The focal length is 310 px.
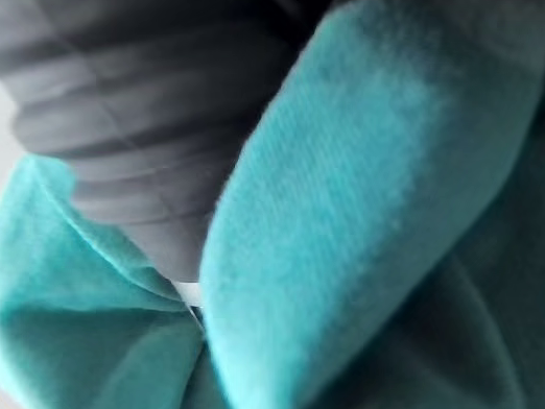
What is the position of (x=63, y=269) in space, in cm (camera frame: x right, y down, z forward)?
(-5.2, 1.6, 8.0)

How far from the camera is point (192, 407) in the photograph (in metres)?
0.08

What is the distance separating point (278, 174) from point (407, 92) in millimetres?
22

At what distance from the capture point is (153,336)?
0.08 meters

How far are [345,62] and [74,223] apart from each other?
0.07 meters

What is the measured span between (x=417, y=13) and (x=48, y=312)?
0.10m

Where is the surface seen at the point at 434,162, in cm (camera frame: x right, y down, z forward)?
(2.3, -0.6, 4.4)

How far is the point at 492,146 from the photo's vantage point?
45 mm

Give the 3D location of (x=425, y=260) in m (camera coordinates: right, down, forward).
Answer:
(0.024, 0.009, 0.048)

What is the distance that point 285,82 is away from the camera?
5.1cm

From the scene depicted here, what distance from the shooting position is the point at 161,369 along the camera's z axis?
0.261ft

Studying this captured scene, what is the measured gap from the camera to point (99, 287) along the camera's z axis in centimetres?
8.1

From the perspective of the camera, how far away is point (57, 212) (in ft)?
0.26

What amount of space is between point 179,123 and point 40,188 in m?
0.04

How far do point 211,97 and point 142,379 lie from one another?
0.07m

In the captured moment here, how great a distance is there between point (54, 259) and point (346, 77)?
0.08m

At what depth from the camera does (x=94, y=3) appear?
1.76 inches

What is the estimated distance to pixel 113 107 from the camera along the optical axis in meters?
0.06
